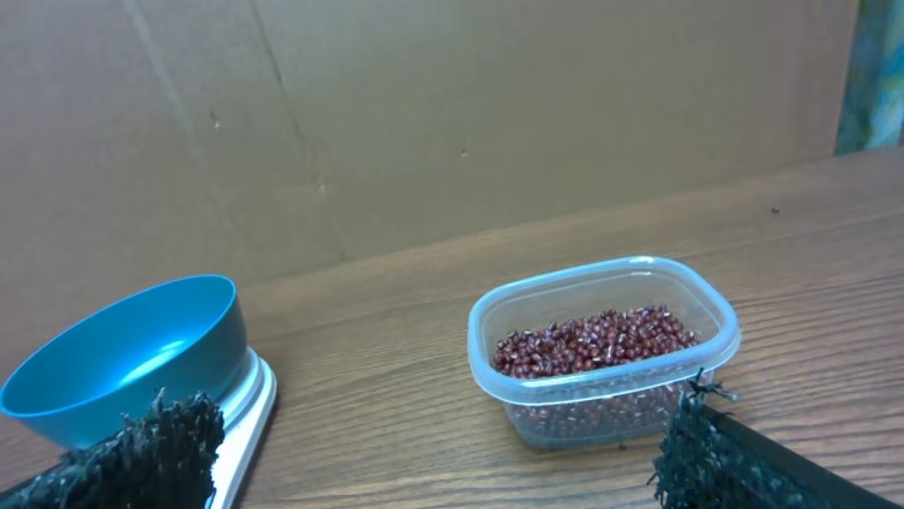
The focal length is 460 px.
| TCP to the bowl near column 603, row 405 along tool axis | 131 millimeters |
